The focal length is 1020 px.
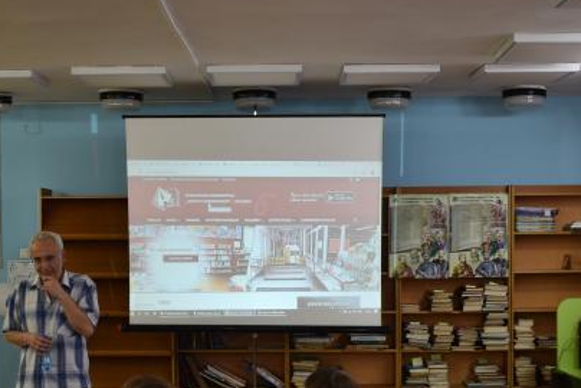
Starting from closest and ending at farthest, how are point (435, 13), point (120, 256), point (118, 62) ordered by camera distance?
point (435, 13), point (118, 62), point (120, 256)

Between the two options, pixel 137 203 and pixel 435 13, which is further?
pixel 137 203

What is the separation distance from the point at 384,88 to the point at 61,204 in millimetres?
2718

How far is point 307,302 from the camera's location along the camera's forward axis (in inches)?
298

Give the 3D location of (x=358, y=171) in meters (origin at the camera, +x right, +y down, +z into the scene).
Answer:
(0.50, -0.16, 7.63)

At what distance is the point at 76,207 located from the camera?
26.7ft

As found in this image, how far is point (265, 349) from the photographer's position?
311 inches

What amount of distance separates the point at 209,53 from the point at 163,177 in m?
1.39

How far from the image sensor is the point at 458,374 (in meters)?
8.22

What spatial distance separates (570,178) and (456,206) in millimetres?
1071

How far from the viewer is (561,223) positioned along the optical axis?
8.29 metres

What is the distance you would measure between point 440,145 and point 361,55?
6.52 feet

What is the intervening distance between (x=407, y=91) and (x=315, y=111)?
848 mm

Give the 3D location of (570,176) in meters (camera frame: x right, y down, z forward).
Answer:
(2.25, -0.13, 8.43)

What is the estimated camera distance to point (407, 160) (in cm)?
844

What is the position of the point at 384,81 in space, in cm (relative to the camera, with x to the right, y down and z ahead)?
(66, -80, 742)

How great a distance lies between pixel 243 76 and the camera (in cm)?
716

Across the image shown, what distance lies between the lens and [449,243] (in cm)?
799

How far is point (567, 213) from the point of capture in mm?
8348

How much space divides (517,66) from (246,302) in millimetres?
2517

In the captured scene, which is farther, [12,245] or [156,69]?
[12,245]

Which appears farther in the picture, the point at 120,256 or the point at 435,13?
the point at 120,256

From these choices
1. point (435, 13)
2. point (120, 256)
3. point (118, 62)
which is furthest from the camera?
point (120, 256)
